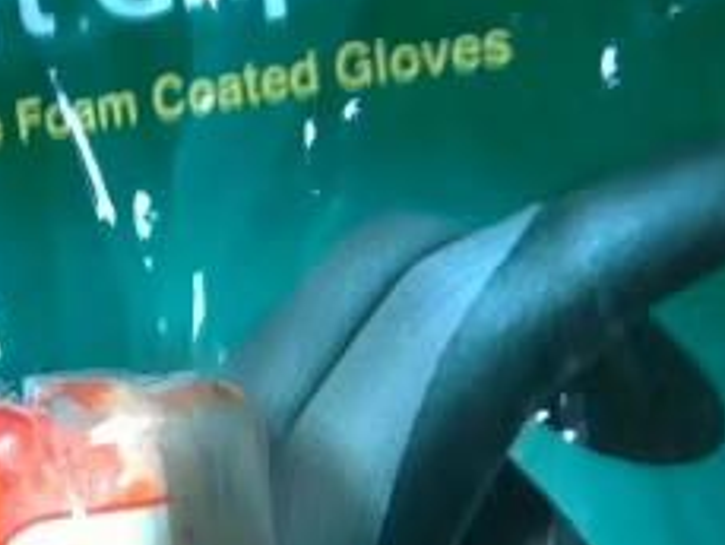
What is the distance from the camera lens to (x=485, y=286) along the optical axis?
0.116 m

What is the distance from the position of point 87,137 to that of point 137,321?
2.2 centimetres

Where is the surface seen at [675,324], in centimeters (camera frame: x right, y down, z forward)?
(3.2, 0.6, 11.7)

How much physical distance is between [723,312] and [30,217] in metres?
0.076

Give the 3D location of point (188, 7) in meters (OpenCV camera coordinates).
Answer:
(-0.020, -0.030, 0.117)

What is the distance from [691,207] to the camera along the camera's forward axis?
11.7 centimetres

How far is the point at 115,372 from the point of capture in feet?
0.376

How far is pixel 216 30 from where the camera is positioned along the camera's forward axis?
0.117 meters

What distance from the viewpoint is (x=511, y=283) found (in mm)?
116

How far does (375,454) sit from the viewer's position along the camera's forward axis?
0.115m

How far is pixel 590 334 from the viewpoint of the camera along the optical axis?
116 millimetres

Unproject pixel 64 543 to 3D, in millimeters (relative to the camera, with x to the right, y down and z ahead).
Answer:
(-23, 21, 75)

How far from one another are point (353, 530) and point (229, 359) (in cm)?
2.3

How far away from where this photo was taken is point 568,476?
0.116m

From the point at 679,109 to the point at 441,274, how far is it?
1.15 inches

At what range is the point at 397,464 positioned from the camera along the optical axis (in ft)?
0.378

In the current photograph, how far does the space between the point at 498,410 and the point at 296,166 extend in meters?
0.035
